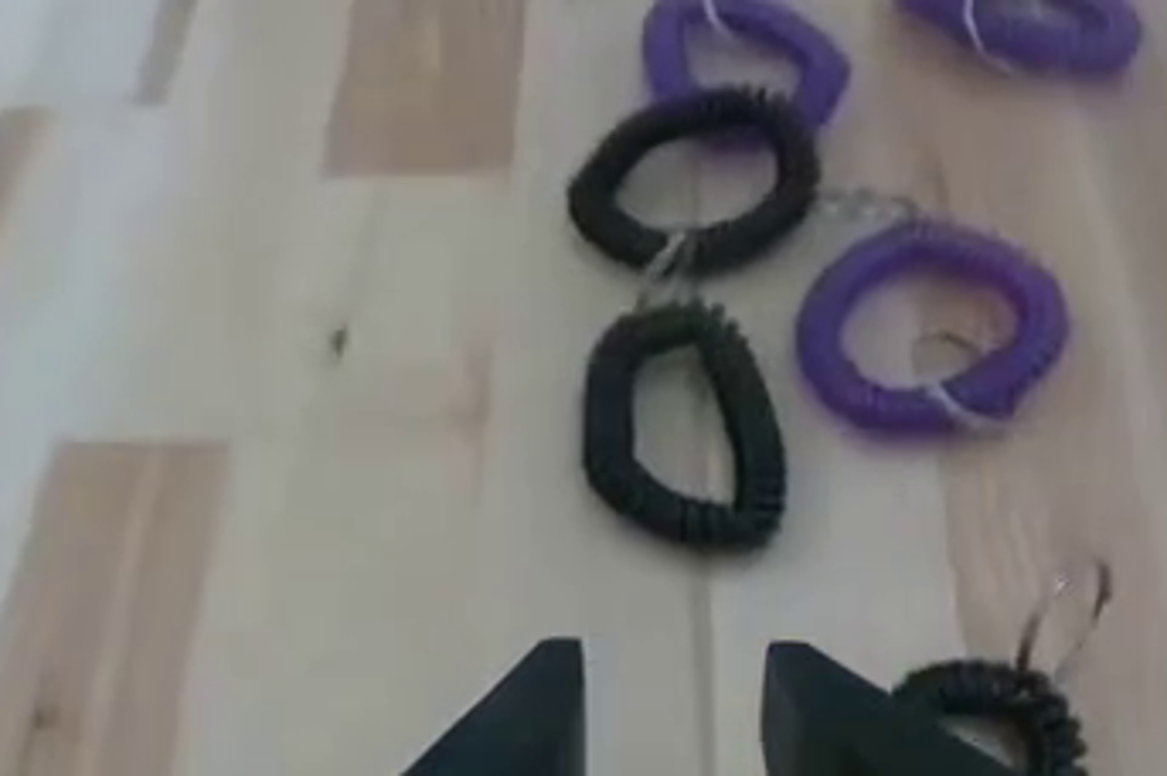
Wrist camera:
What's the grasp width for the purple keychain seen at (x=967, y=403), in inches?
1.8 in

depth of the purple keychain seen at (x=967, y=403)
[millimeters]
212 mm

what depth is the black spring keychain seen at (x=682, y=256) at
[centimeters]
23.5 cm

